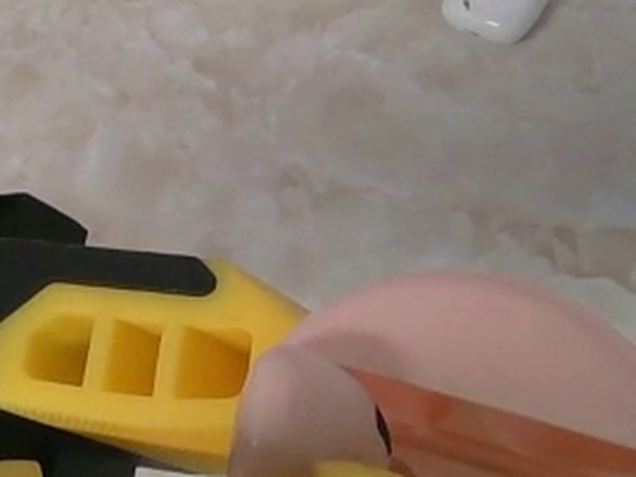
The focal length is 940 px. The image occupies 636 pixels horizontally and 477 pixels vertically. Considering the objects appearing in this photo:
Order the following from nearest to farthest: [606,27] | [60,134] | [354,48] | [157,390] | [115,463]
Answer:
1. [157,390]
2. [115,463]
3. [606,27]
4. [354,48]
5. [60,134]

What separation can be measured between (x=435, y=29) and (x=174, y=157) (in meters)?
0.15

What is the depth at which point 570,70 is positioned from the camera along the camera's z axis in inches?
17.40

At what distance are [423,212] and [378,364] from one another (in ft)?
1.13

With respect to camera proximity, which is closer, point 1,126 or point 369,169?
point 369,169

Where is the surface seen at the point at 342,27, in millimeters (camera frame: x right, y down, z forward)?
(13, -111, 492)

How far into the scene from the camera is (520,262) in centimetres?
41.9

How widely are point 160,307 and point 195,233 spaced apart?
34.8 centimetres

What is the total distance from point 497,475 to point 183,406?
4.3 centimetres

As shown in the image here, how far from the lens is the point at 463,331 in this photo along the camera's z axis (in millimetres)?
103

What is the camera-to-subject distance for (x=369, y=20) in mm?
488

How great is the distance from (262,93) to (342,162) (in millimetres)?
65

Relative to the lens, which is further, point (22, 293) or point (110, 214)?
point (110, 214)

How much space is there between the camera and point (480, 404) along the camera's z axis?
0.10 m

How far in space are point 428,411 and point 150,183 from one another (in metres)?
0.41

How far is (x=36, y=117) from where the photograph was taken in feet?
1.79

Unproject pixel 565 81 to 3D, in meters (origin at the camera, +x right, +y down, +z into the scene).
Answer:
(0.111, -0.072, 0.440)

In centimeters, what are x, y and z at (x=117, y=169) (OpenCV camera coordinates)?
(-11.2, -3.8, 51.0)

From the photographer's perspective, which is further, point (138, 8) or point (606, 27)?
point (138, 8)

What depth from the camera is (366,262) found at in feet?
1.45

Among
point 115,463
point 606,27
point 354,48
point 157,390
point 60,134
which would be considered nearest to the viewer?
point 157,390

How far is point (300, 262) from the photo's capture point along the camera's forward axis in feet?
1.49

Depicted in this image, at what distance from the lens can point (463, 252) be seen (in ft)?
1.41
